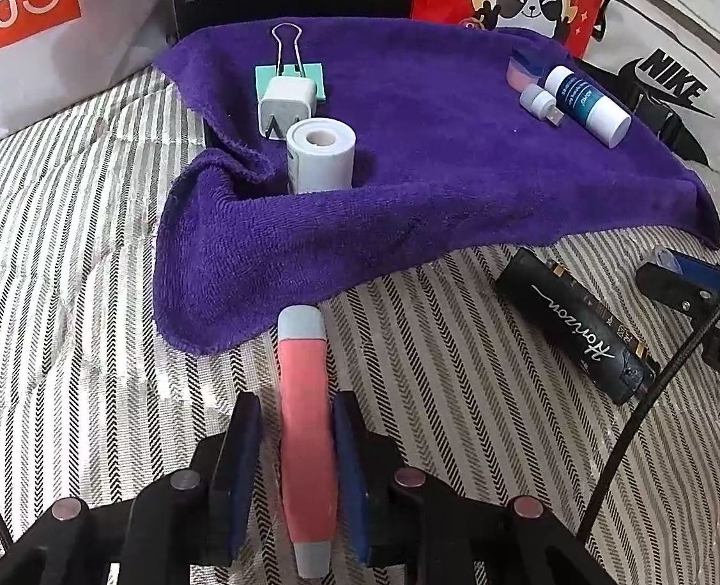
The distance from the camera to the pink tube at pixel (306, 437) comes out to 10.8 centimetres.
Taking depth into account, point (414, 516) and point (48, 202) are 22.2 centimetres apart.
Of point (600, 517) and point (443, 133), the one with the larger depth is point (443, 133).
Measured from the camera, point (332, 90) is 23.1 centimetres away.
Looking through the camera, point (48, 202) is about 16.0 centimetres away.
